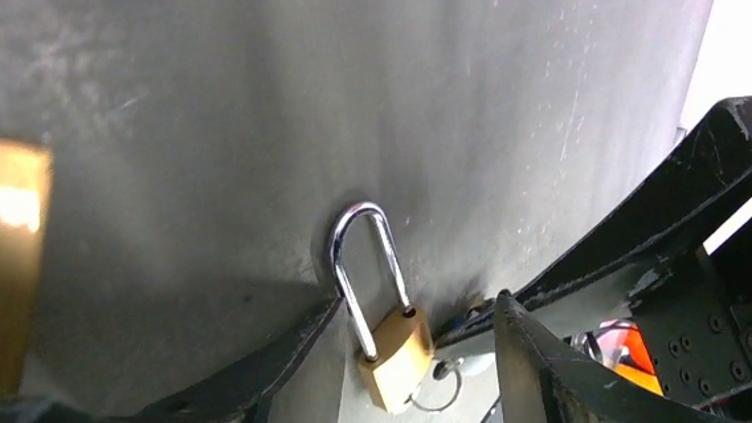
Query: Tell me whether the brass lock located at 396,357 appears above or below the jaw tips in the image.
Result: Below.
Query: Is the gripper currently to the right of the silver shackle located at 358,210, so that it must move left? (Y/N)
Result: Y.
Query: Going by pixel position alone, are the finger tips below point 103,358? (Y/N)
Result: N.
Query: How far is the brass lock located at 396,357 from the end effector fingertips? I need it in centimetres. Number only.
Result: 3.1
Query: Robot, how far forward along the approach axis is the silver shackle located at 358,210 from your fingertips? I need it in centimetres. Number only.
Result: 1.9
